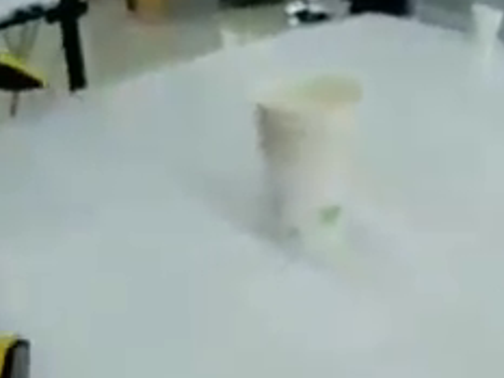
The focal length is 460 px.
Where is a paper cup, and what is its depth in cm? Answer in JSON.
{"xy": [308, 113], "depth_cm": 28.9}
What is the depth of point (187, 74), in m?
0.735
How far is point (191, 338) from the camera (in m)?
0.254
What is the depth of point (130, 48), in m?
4.081
